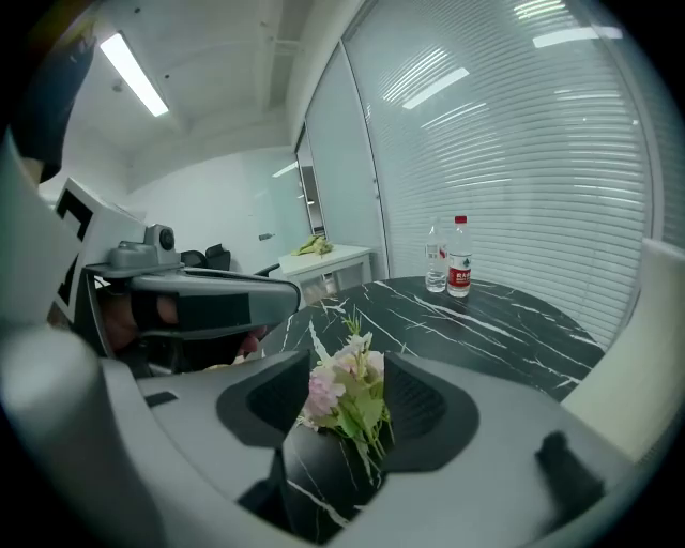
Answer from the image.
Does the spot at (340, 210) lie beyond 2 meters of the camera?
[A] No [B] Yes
A
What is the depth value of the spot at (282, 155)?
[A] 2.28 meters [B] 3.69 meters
A
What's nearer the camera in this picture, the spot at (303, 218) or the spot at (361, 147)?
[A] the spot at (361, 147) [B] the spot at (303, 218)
A
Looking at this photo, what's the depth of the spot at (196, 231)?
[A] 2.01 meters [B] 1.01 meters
A
